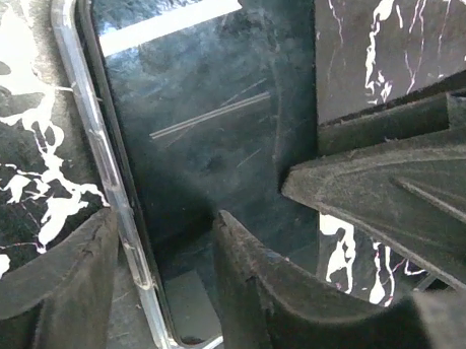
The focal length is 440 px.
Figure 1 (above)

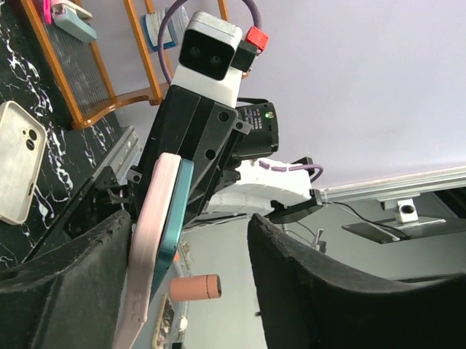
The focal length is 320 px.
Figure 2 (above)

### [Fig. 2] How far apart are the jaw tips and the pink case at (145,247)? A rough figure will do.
Roughly 27 mm.

